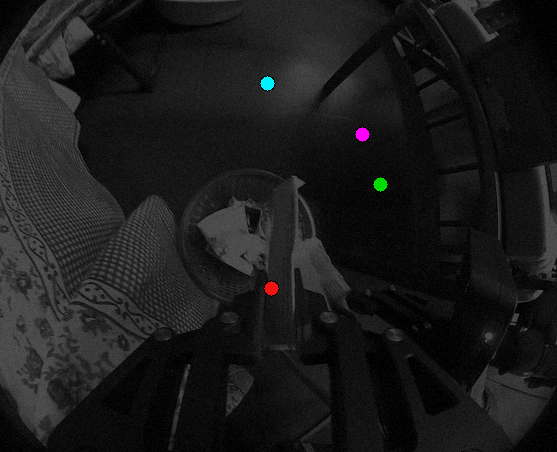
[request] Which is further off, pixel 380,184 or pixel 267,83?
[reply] pixel 380,184
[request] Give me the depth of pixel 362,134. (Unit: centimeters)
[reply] 59.2 cm
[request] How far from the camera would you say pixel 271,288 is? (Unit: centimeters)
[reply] 10.4 cm
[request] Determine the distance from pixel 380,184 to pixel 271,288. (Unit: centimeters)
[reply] 61.8 cm
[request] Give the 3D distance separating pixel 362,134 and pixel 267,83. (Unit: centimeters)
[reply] 32.2 cm
